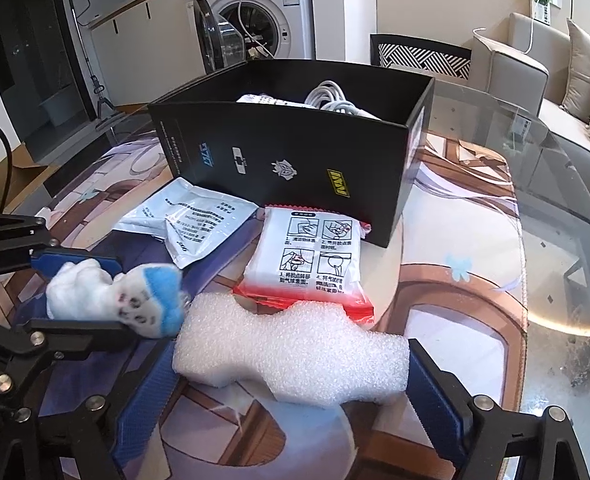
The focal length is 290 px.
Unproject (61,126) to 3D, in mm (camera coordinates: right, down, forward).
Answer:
(-2332, -1218, 2074)

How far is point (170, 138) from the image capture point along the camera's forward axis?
0.19 metres

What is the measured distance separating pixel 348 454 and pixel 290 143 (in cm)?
14.6

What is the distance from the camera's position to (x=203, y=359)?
0.331ft

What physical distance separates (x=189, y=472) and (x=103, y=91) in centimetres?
255.2

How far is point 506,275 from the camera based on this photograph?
0.14 m

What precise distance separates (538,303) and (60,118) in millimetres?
3857

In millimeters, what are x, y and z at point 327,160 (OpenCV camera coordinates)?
(16, -40, 142)

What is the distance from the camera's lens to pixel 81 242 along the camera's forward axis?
193mm

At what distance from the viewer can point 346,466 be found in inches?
3.40

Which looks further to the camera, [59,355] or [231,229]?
[231,229]

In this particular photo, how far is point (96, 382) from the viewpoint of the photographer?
113 mm

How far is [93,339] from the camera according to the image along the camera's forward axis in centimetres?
10.9

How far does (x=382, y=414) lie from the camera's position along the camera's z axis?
100mm

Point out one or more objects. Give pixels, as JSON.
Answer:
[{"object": "white cable coil", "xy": [332, 97]}, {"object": "counter", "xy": [561, 297]}]

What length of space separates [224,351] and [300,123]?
0.354 ft

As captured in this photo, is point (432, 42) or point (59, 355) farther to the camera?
point (432, 42)

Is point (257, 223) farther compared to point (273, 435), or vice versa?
point (257, 223)
